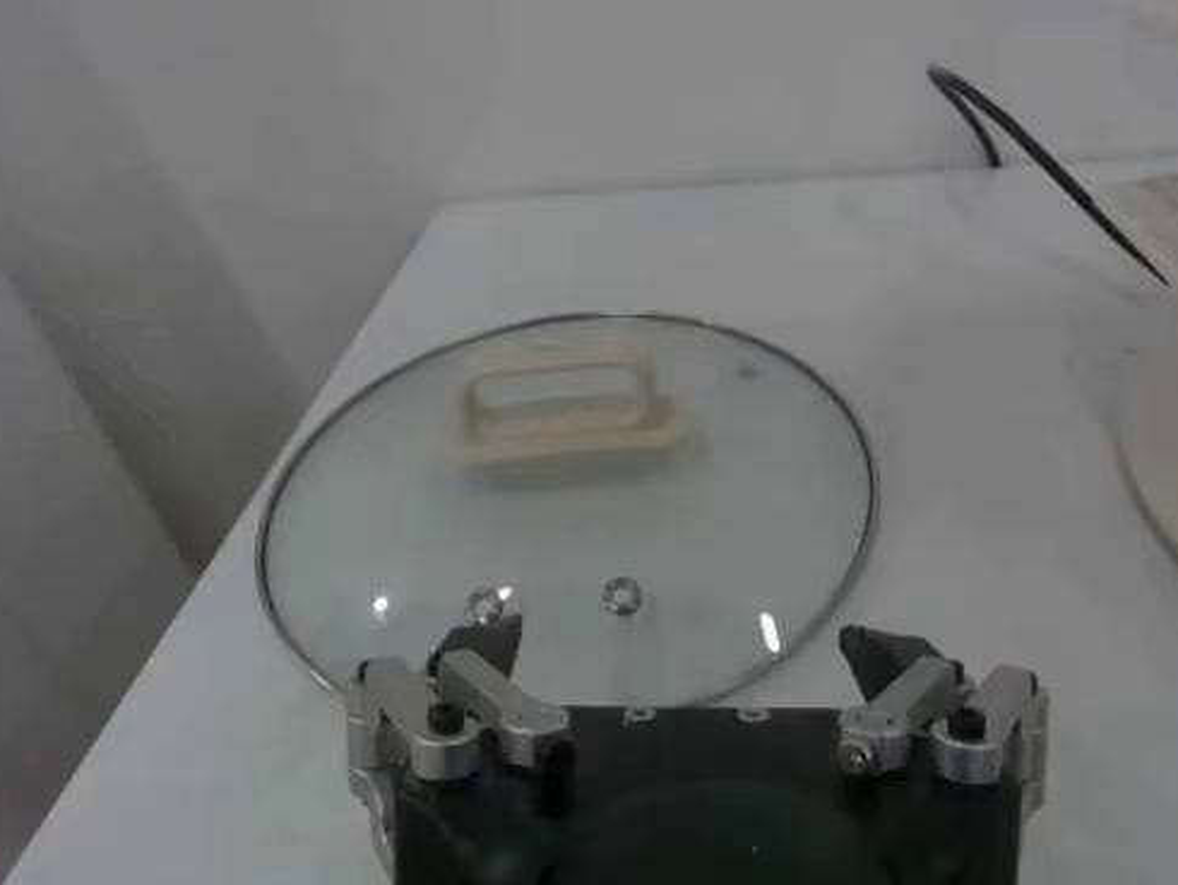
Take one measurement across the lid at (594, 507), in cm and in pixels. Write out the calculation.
True size ≈ 27.4 cm
Opposite edges: (276, 487), (871, 525)
Apparent size = sqrt((871 - 276)^2 + (525 - 487)^2) = 596 px
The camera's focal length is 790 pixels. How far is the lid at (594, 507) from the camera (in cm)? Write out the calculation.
Distance from the camera = focal length * true size / apparent size = 790 * 27.4 / 596 = 36.3 cm
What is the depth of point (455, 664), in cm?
16.8
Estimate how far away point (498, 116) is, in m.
0.606
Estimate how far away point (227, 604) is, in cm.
33.0
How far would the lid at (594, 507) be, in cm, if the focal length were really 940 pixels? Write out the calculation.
Distance from the camera = focal length * true size / apparent size = 940 * 27.4 / 596 = 43.2 cm
